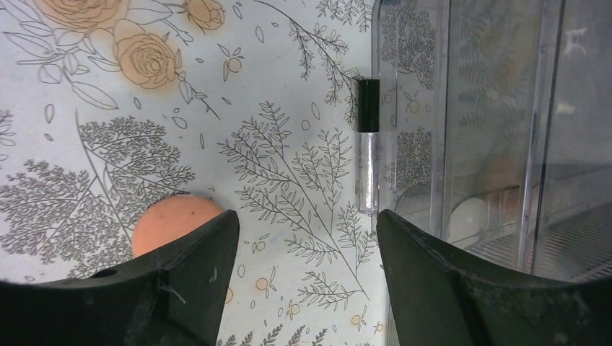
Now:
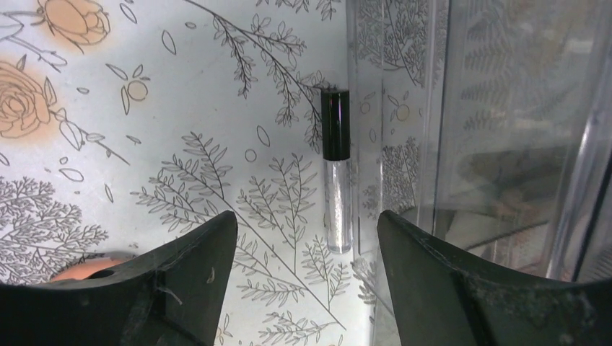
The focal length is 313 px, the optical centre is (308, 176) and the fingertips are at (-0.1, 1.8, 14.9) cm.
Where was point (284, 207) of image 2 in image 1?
[327, 172]
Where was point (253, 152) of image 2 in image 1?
[307, 122]
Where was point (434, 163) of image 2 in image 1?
[441, 150]
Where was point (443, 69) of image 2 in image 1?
[446, 76]
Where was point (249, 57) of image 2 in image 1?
[310, 51]
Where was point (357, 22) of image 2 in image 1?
[383, 36]
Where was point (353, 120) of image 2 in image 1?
[380, 106]
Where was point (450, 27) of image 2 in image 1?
[449, 46]
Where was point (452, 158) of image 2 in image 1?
[452, 149]
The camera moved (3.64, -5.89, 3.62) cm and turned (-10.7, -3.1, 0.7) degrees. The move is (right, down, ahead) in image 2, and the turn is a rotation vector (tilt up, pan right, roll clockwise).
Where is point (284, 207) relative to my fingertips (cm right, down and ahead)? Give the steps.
In image 1: (327, 172)
Lens distortion: small
Corrected for the turn = (327, 172) rotated by (10.7, 3.1, -0.7) degrees = (344, 112)
Parallax in y = 112 - 207 = -95 px
Pixels from centre = 112 - 176 = -64 px
Depth = (focal length * move down - pixels from centre * move ahead) / parallax = (313 * (-5.89) - (-64) * 3.62) / (-95) = (-1843.57 - (-231.68)) / (-95) = -1611.89 / (-95) = 17.0 cm
Right of the camera = (x - centre x) * depth / focal length = (284 - 308) * 17.0 / 313 = -1.3 cm
Down from the camera = (y - centre y) * depth / focal length = (207 - 176) * 17.0 / 313 = 1.7 cm
Offset = (right, down, depth) - fingertips = (-1.3, 1.7, 17.0) - (-0.1, 1.8, 14.9) = (-1.2, -0.1, 2.1) cm
Between the fingers? maybe
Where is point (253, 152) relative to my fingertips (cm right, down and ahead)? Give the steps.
In image 1: (307, 122)
Lens distortion: small
Corrected for the turn = (307, 122) rotated by (10.7, 3.1, -0.7) degrees = (323, 59)
Parallax in y = 59 - 152 = -93 px
Pixels from centre = 59 - 176 = -117 px
Depth = (focal length * move down - pixels from centre * move ahead) / parallax = (313 * (-5.89) - (-117) * 3.62) / (-93) = (-1843.57 - (-423.54)) / (-93) = -1420.03 / (-93) = 15.3 cm
Right of the camera = (x - centre x) * depth / focal length = (253 - 308) * 15.3 / 313 = -2.7 cm
Down from the camera = (y - centre y) * depth / focal length = (152 - 176) * 15.3 / 313 = -1.2 cm
Offset = (right, down, depth) - fingertips = (-2.7, -1.2, 15.3) - (-0.1, 1.8, 14.9) = (-2.6, -3.0, 0.4) cm
Between the fingers? no
